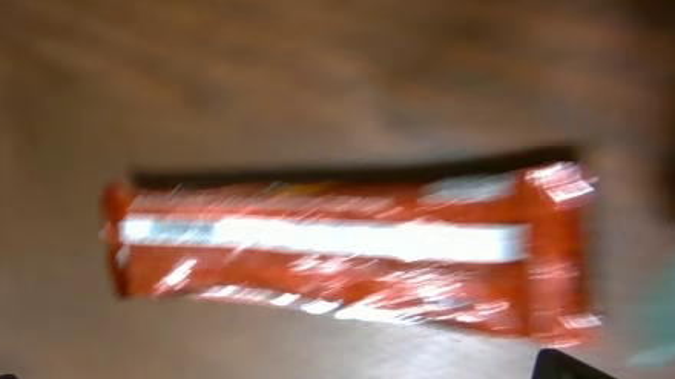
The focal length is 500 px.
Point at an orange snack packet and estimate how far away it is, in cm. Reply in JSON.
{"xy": [451, 250], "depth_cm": 14.3}
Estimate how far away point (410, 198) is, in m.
0.152
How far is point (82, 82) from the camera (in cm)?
22.5
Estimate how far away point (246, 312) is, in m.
0.207
